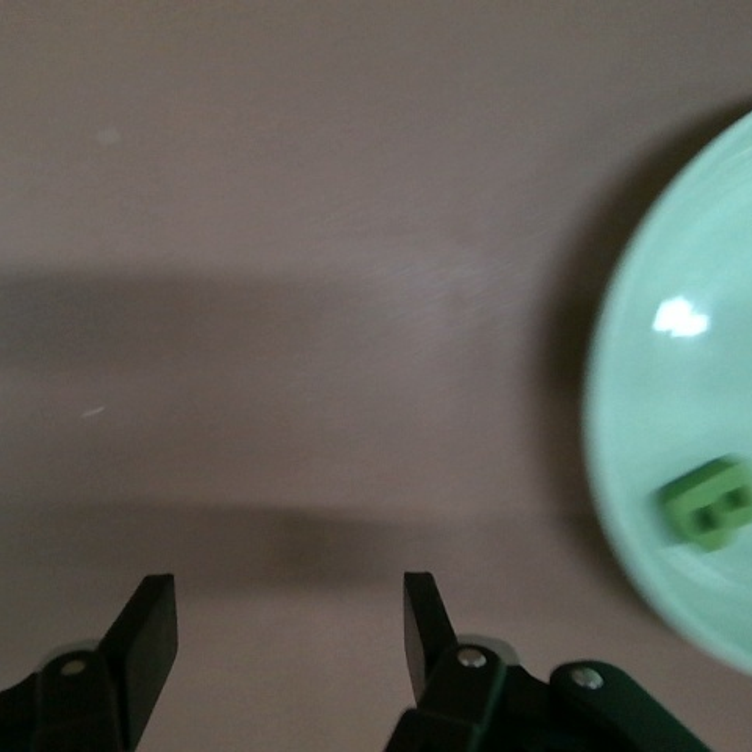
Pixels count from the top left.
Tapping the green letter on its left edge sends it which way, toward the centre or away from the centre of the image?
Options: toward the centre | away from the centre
away from the centre
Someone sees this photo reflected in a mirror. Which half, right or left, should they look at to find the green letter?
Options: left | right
left
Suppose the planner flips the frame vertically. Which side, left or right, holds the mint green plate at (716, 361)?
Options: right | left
right
